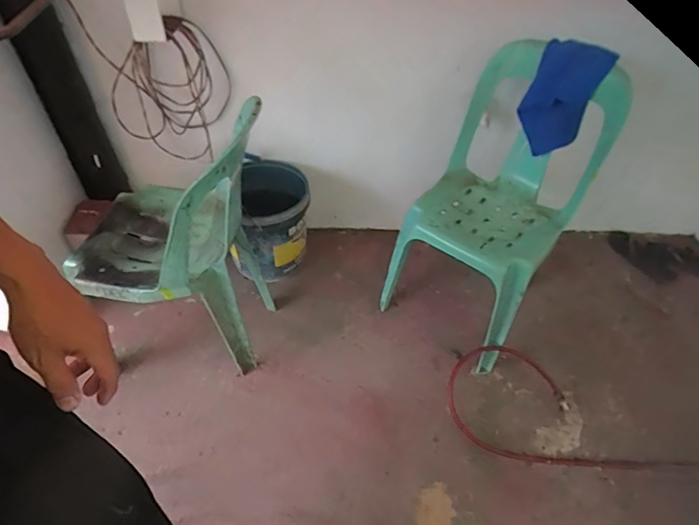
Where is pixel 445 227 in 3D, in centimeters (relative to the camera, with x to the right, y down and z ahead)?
(26.0, -9.5, 126.2)

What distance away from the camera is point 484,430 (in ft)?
4.262

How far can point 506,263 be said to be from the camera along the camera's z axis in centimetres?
118.6

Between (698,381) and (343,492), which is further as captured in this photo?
(698,381)

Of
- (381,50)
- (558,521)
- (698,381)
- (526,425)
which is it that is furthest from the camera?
(698,381)

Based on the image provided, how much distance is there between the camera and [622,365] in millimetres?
1496

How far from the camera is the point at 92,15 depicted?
1.313 meters

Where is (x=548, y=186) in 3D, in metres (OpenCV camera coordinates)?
(0.581, -0.222, 1.350)

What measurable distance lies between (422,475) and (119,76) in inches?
58.09

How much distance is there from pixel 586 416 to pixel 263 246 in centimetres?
111.0

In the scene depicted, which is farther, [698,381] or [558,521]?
[698,381]

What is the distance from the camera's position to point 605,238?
6.317 ft

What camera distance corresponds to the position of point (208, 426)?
4.304 ft

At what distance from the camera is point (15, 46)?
4.569 feet

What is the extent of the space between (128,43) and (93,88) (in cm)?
28.2

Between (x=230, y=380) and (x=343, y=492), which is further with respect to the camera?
(x=230, y=380)

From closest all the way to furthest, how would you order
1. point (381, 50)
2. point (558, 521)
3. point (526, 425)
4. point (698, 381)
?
point (381, 50) → point (558, 521) → point (526, 425) → point (698, 381)

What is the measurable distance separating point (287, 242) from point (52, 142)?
0.837 metres

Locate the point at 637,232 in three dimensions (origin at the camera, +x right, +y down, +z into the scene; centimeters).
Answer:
(116.6, -12.0, 187.6)

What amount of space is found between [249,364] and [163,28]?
0.979 meters

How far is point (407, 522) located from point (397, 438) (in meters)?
0.209

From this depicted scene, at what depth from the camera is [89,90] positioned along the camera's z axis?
1514 millimetres

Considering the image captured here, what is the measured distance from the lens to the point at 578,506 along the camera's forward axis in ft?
3.902
